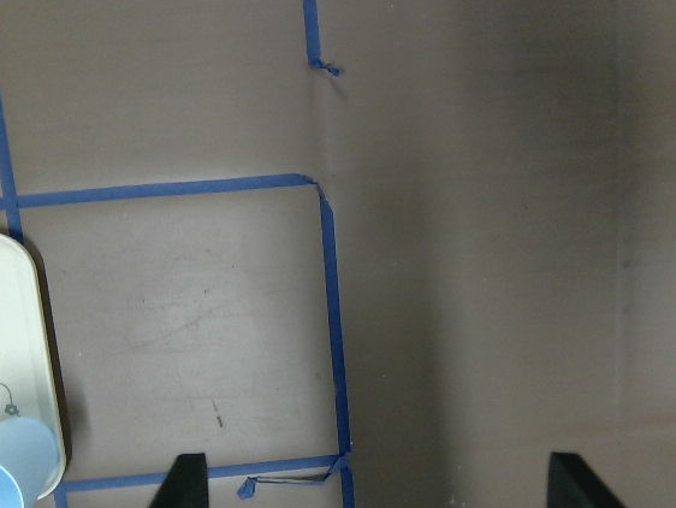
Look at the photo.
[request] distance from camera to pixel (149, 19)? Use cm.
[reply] ~41.6 cm
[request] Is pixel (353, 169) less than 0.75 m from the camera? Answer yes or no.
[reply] yes
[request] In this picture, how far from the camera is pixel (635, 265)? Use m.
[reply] ~0.464 m
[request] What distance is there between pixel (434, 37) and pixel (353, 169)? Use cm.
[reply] ~11.7 cm
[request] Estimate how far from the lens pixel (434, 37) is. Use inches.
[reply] ~16.9 in
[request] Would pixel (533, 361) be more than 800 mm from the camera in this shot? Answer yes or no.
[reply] no
